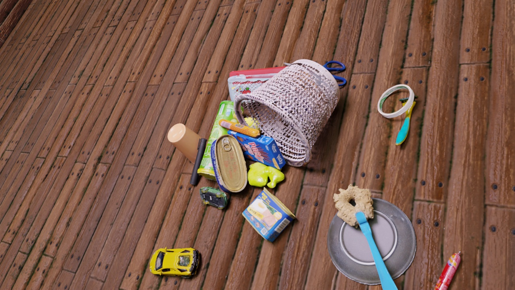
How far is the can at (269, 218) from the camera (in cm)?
85.9
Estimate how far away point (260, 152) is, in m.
0.918
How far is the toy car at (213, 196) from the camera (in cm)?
95.7
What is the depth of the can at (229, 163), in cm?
94.0
